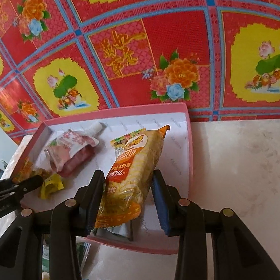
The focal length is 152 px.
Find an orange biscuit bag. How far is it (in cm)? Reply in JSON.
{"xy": [138, 167], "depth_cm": 10.8}
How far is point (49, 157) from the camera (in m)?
0.20
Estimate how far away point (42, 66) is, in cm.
18.6
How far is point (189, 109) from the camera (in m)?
0.20
